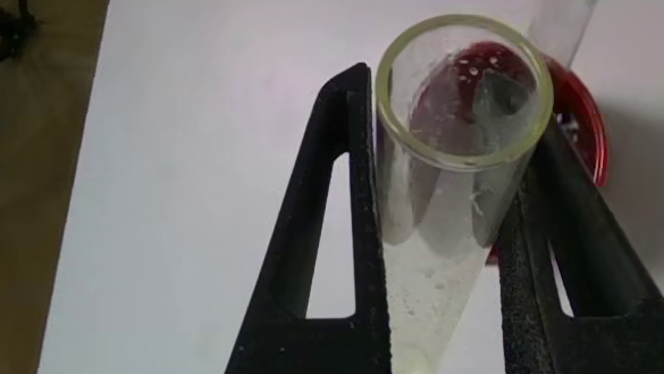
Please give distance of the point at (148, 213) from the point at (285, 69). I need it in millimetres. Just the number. 121
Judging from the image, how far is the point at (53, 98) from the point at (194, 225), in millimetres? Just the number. 1239
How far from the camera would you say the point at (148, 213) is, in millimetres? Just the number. 447
